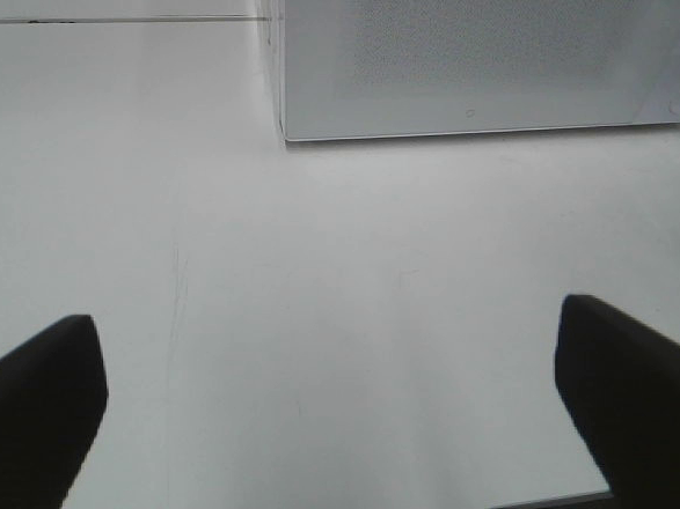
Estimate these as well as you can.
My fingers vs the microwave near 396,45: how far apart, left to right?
Right by 5.7 cm.
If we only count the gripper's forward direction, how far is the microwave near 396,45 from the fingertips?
About 38.0 cm.
